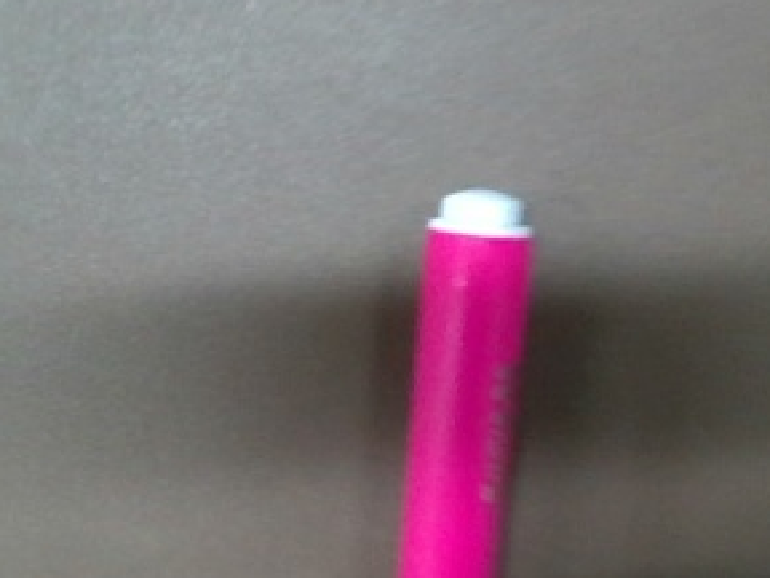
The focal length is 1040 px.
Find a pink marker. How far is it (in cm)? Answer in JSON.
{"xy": [455, 552], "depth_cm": 15.3}
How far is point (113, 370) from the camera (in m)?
0.161
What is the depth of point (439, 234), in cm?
15.0
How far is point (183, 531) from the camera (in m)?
0.165
